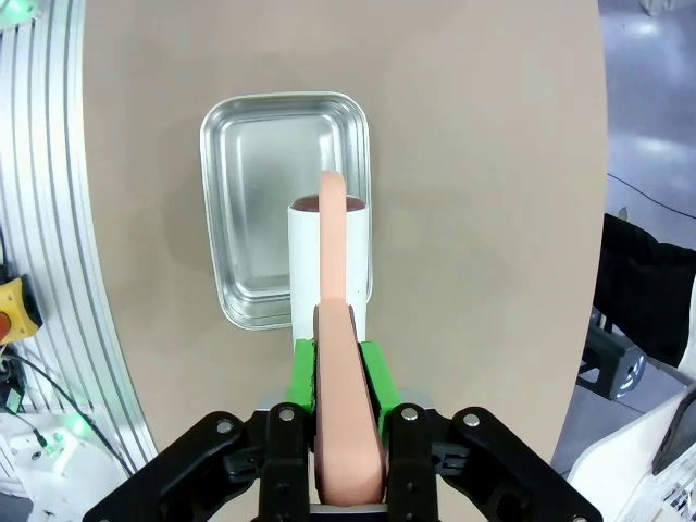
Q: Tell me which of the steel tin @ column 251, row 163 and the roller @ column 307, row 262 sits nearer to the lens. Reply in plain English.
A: In this photo, of the steel tin @ column 251, row 163 and the roller @ column 307, row 262, the one closer to the camera is the roller.
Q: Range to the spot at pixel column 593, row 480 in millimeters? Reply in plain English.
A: The photo places the spot at pixel column 593, row 480 at a depth of 700 millimetres.
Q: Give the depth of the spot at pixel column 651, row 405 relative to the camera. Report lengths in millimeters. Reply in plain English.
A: Along the camera's viewing axis, the spot at pixel column 651, row 405 is 1741 millimetres out.
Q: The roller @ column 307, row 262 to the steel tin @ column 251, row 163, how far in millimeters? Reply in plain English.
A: Going straight from the roller @ column 307, row 262 to the steel tin @ column 251, row 163 covers 185 millimetres.
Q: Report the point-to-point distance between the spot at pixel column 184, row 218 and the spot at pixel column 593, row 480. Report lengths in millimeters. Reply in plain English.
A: The spot at pixel column 184, row 218 and the spot at pixel column 593, row 480 are 974 millimetres apart.
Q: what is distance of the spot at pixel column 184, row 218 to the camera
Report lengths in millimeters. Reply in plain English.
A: In this image, the depth of the spot at pixel column 184, row 218 is roughly 330 millimetres.
